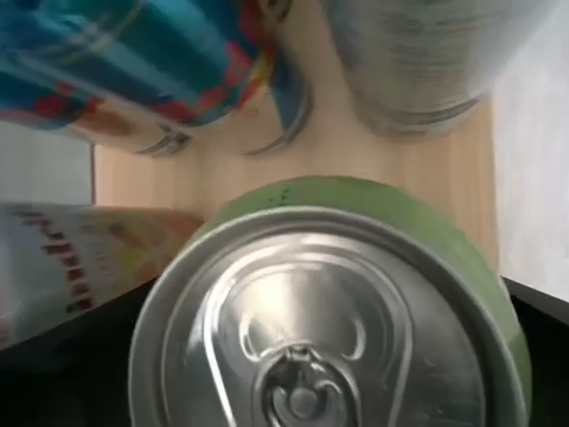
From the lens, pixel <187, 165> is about 185mm away.
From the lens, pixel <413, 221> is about 71mm away.
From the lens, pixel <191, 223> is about 170mm away.
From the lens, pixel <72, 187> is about 1286mm away.
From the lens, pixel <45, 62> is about 73mm away.
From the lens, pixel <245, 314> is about 71mm away.
